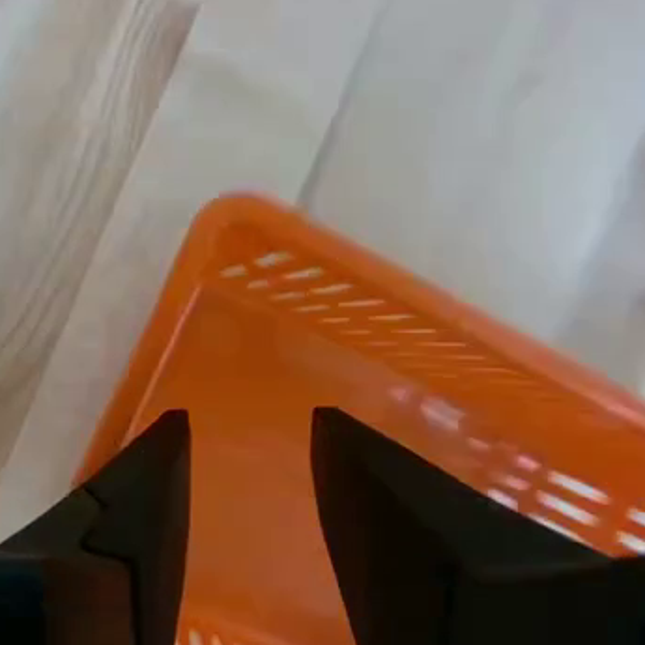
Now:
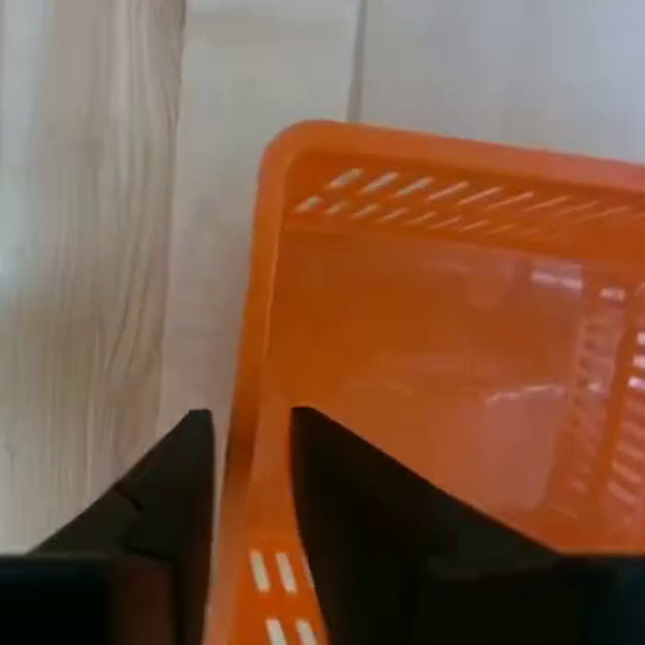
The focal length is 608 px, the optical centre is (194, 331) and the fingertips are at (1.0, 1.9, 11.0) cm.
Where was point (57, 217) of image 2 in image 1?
out of view
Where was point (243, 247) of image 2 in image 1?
[156, 287]
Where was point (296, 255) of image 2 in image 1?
[209, 314]
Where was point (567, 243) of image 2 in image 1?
[456, 388]
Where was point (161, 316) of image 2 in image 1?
[59, 328]
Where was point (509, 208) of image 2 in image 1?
[414, 338]
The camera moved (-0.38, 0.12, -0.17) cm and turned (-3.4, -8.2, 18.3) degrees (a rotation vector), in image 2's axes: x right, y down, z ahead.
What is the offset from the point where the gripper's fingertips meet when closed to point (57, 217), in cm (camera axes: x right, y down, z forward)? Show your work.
In image 1: out of view, so can't triangulate
Estimated depth ≈ 15.0 cm
Right of the camera = (x − centre x) × depth ÷ focal length = (57 − 194) × 15.0 ÷ 608 = -3.4 cm
Down from the camera = (y − centre y) × depth ÷ focal length = (217 − 331) × 15.0 ÷ 608 = -2.8 cm
From the fingertips = (right, down, depth) − fingertips = (-3.4, -2.8, 15.0) − (1.0, 1.9, 11.0) = (-4.4, -4.7, 4.0) cm
Is that point where the fingertips would close? no
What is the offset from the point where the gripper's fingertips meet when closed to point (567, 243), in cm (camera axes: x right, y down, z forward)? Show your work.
In image 1: (456, 388)
Lens distortion: small
With the camera's turn undone = (456, 388) rotated by (3.4, 8.2, -18.3) degrees = (565, 249)
Parallax in y = 249 − 243 = 6 px, too small to triangulate
Estimated depth ≈ 15.1 cm
Right of the camera = (x − centre x) × depth ÷ focal length = (567 − 194) × 15.1 ÷ 608 = 9.3 cm
Down from the camera = (y − centre y) × depth ÷ focal length = (243 − 331) × 15.1 ÷ 608 = -2.2 cm
From the fingertips = (right, down, depth) − fingertips = (9.3, -2.2, 15.1) − (1.0, 1.9, 11.0) = (8.3, -4.1, 4.1) cm
Is that point where the fingertips would close? no
